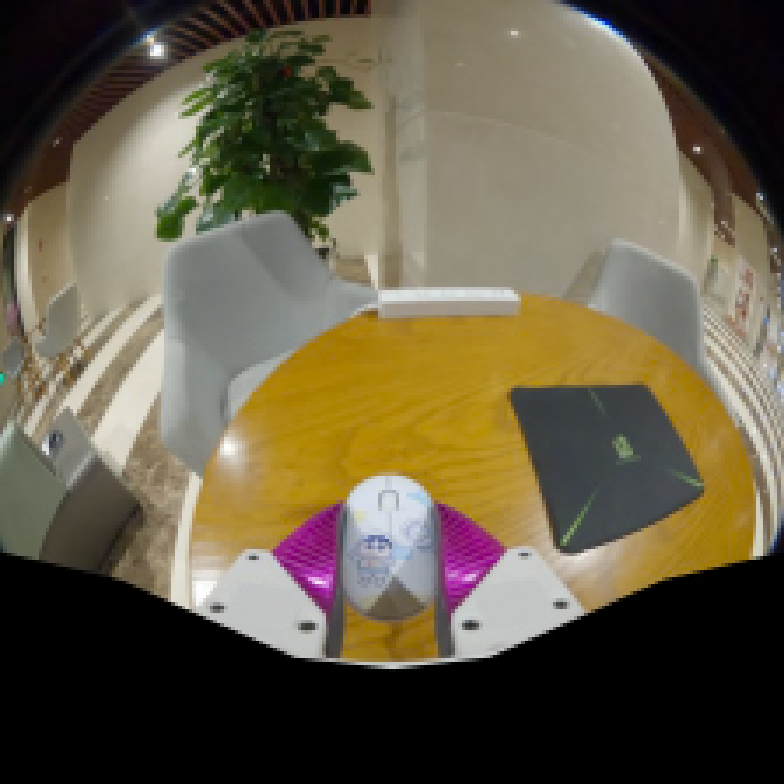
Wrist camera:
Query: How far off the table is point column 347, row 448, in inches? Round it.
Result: 0
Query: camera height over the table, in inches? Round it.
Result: 9
